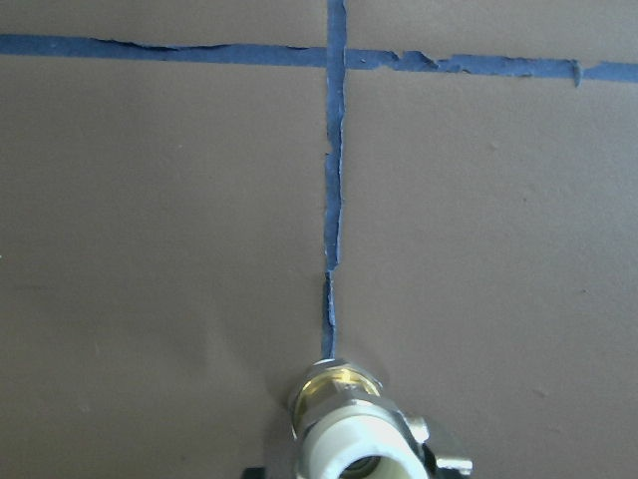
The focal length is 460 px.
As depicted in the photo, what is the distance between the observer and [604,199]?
23.9 centimetres

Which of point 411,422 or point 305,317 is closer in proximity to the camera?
point 411,422

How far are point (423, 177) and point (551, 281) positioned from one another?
0.279 ft

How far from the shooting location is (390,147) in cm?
23.1

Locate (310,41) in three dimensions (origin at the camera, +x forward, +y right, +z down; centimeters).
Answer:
(22.9, -0.4, -9.9)

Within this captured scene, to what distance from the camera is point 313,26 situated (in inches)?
9.02

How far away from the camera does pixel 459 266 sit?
23.3cm

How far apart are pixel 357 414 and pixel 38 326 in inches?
6.31

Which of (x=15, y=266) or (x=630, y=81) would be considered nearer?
(x=15, y=266)

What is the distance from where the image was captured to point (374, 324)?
0.749 ft

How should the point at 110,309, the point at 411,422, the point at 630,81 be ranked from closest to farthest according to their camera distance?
the point at 411,422 → the point at 110,309 → the point at 630,81

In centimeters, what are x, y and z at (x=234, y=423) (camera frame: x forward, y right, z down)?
(22.2, -4.1, 8.7)

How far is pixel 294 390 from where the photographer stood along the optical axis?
0.219 meters

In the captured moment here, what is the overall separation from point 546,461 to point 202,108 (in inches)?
9.68

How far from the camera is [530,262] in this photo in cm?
23.6

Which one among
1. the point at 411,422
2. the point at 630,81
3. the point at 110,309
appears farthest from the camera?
the point at 630,81

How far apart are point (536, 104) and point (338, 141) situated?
0.343 feet

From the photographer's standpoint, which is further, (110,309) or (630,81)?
(630,81)

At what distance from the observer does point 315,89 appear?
0.229 metres

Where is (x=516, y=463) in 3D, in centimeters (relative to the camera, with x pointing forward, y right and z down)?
(23.3, 9.9, 11.1)

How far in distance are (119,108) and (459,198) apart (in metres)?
0.171

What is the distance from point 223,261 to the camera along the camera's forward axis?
0.223m

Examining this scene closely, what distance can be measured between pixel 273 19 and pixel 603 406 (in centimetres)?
25.7
